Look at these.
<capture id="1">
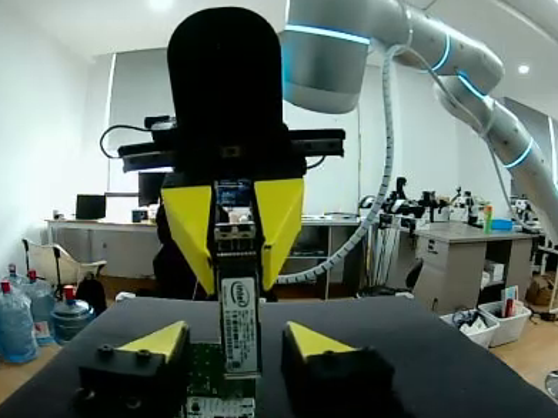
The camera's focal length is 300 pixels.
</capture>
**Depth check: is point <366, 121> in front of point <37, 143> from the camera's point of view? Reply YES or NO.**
NO.

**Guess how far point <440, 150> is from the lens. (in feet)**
10.0 feet.

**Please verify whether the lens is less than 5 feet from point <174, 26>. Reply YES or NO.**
NO.

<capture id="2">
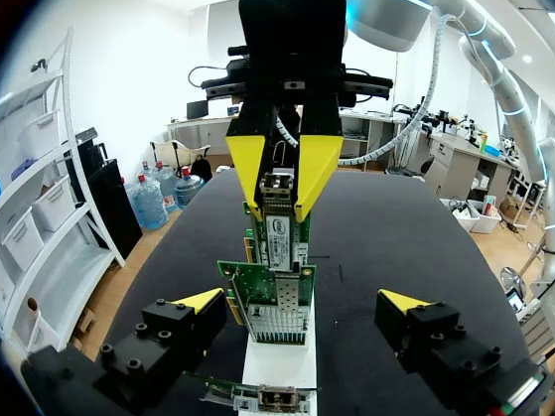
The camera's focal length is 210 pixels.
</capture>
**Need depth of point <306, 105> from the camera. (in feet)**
0.4 feet.

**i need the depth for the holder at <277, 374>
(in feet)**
0.6 feet.

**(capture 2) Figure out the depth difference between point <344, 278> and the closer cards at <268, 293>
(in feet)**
0.5 feet.

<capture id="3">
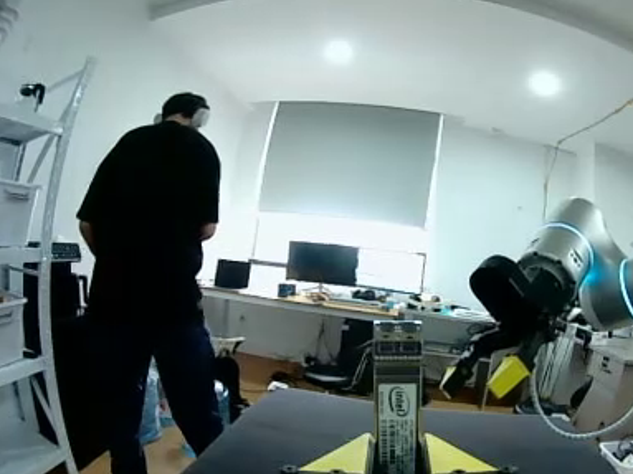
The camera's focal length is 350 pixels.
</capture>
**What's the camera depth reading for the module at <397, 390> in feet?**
0.3 feet.

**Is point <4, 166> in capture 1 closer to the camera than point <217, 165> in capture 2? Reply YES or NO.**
YES.

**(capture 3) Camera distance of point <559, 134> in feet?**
8.4 feet.

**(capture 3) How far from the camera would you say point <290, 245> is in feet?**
9.8 feet.

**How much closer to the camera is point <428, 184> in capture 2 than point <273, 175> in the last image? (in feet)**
5.7 feet.

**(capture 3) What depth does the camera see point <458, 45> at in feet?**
6.3 feet.

